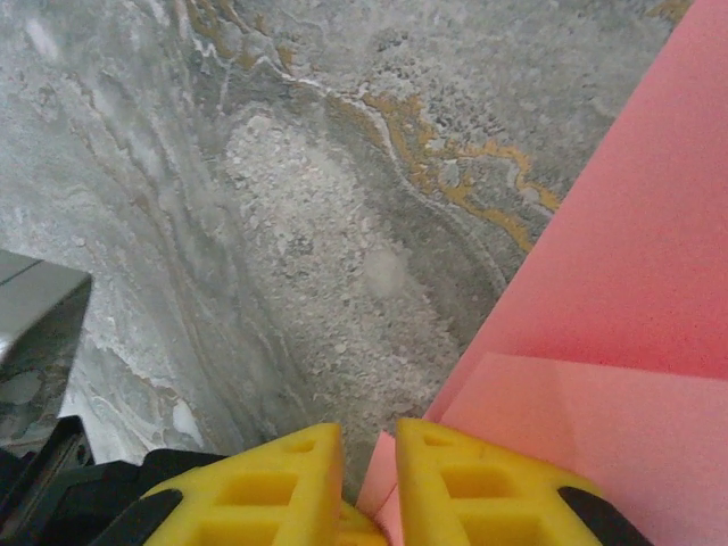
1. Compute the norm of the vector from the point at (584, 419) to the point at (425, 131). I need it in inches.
approx 2.4 inches
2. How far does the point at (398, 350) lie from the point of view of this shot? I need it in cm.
I'd estimate 11.0 centimeters.
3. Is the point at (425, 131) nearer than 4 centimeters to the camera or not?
No.
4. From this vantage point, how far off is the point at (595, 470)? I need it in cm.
It's 6.6 centimeters away.
